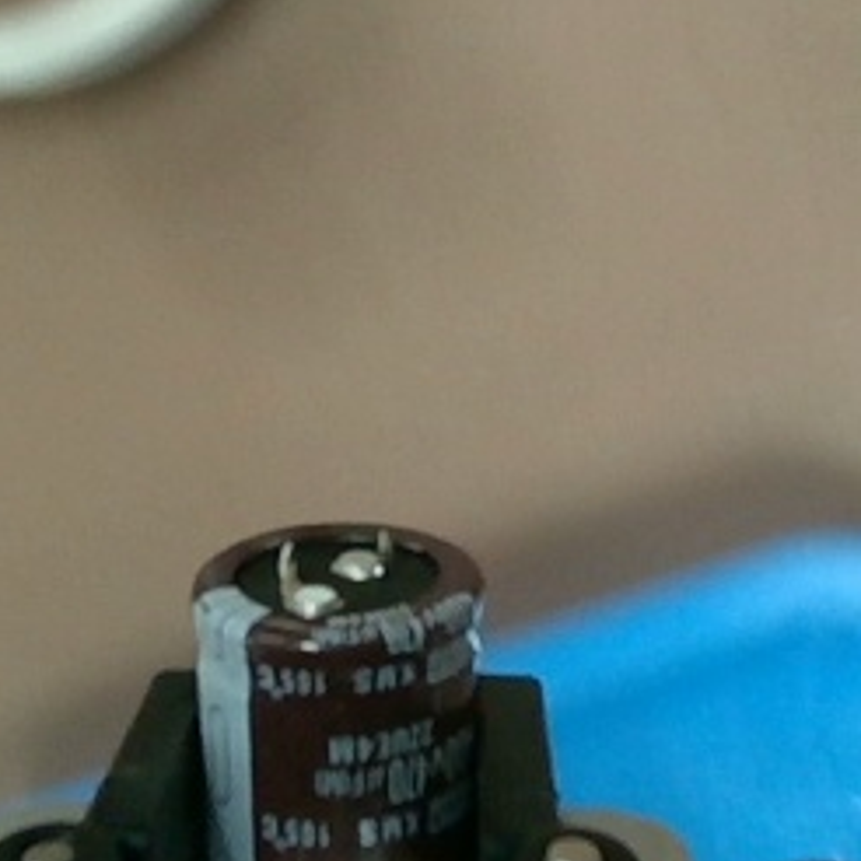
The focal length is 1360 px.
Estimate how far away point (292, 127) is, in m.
0.30
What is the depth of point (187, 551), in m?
0.32
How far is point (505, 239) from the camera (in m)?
0.29
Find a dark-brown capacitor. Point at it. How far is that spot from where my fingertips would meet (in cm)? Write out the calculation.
Where the fingertips would meet: pixel (342, 800), depth ≈ 16.4 cm
Dark-brown capacitor: pixel (337, 659), depth ≈ 12.9 cm
Ahead = object depth − fingertip depth = 12.9 − 16.4 = -3.5 cm
Right of the fingertips ≈ 0.2 cm
Down from the fingertips ≈ -2.7 cm
Straight-line distance = √(ahead² + right² + down²) = √((-3.5)² + 0.2² + (-2.7)²) = 4.4 cm
